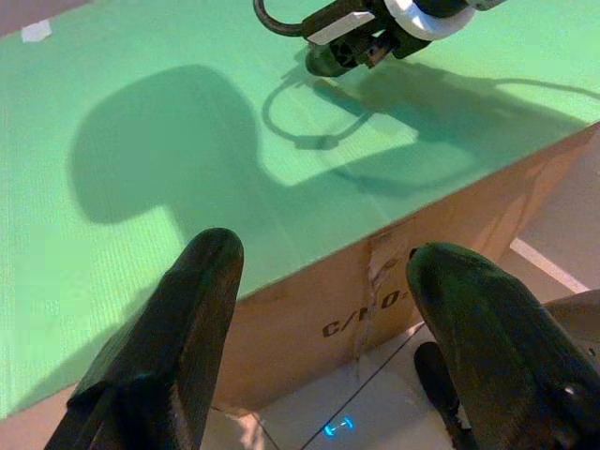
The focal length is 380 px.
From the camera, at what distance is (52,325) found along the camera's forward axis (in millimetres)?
231

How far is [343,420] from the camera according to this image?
2.123ft

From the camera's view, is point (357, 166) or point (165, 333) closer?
point (165, 333)

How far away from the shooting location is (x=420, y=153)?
10.97 inches

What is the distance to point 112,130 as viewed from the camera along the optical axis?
12.39 inches

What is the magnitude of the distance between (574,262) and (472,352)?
68.1 cm

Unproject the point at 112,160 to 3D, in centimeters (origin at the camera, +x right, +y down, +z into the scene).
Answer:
(-15.1, -5.1, 29.7)

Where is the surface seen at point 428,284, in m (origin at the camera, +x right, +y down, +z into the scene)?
(0.031, 0.015, 0.093)

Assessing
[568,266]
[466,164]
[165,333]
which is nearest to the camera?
[165,333]

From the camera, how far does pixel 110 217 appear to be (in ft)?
0.881

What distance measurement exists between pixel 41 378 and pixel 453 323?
9.39 inches

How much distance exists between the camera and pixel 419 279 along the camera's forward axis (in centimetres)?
9.8

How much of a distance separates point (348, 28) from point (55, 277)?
0.248 metres

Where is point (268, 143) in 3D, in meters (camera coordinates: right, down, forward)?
(-0.027, -0.063, 0.293)

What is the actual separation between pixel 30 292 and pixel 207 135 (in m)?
0.164

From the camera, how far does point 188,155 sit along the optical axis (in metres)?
0.292

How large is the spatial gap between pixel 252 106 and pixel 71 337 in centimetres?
21.3

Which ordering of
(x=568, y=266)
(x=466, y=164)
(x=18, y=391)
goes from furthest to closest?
(x=568, y=266)
(x=466, y=164)
(x=18, y=391)

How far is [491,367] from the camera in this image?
68 mm

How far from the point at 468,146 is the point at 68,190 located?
0.305 meters

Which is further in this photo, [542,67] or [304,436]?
[304,436]

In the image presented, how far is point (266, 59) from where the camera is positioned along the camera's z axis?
0.340 meters
